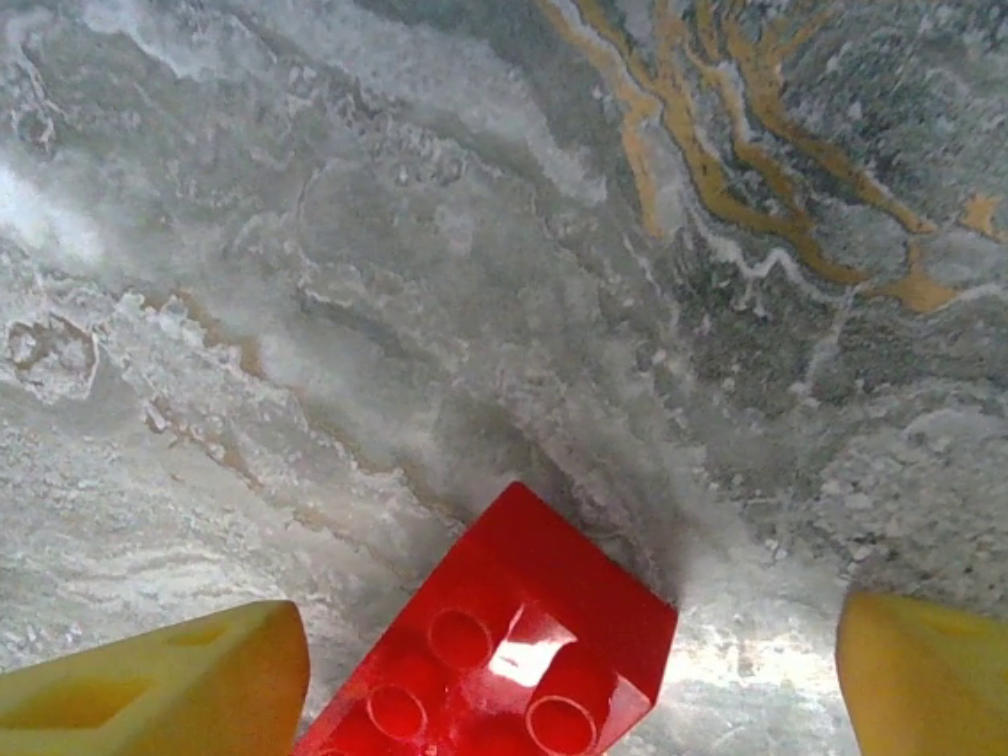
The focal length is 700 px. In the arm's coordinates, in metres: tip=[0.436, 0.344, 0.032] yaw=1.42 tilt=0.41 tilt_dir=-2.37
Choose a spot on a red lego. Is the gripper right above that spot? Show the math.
Red lego: at (488, 661)
Spot straight below the gripper: (574, 632)
Gap right in the picture ≈ -0.010 m
Gap up in the picture ≈ -0.003 m
Picture right, in the arm's axes = (cos(yaw), sin(yaw)) = (cos(1.42), sin(1.42)) = (0.150, 0.989)
Picture up, in the arm's axes = (-sin(yaw), cos(yaw)) = (-0.989, 0.150)
Move = gap right * picture right + gap up * picture up = -0.010 * (0.150, 0.989) + (-0.003) * (-0.989, 0.150) = (0.001, -0.010) m
Target = tip + move = (0.436, 0.344) + (0.001, -0.010) = (0.437, 0.334) m
Length of the move = sqrt(0.001^2 + (-0.010)^2) = 0.010 m
Lined up (within 0.02 m)? 0.010 < 0.02, so yes
